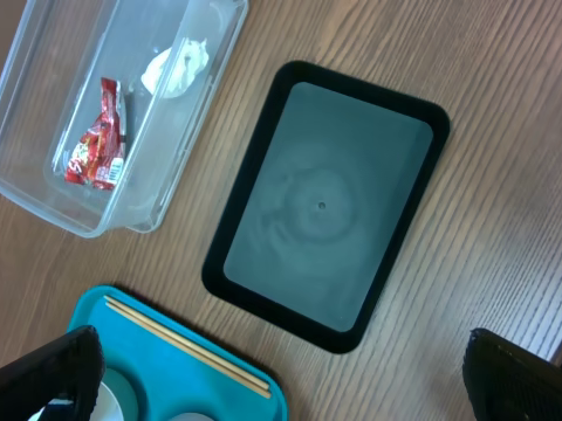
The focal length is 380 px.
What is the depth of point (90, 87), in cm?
49.6
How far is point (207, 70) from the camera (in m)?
0.451
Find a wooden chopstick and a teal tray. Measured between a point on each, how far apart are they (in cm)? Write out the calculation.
Wooden chopstick: at (203, 354), depth ≈ 46.0 cm
Teal tray: at (179, 385), depth ≈ 47.3 cm
Difference in the image plane ≈ 5.4 cm
Depth difference = 47.3 − 46.0 = 1.3 cm
Straight-line distance = √(difference in the image plane² + depth difference²) = √(5.4² + 1.3²) = 5.6 cm
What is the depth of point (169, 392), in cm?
47.6
